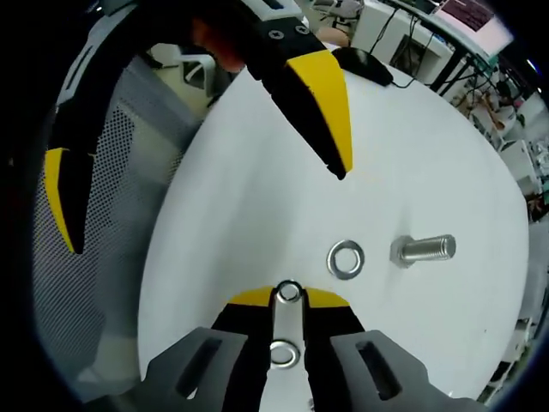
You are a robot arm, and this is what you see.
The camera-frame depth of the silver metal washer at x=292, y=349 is 12.8 centimetres.
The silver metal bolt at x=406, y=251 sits 13.3 centimetres from the camera.
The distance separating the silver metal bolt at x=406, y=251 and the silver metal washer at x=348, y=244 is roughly 5.6 centimetres.
